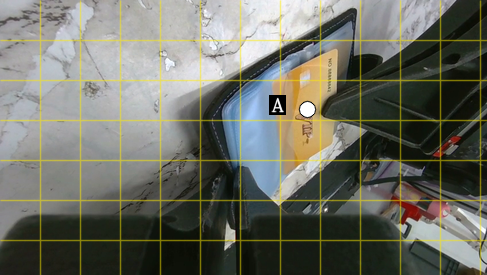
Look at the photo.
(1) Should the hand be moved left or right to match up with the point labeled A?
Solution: right
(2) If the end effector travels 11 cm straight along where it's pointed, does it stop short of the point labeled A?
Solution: no
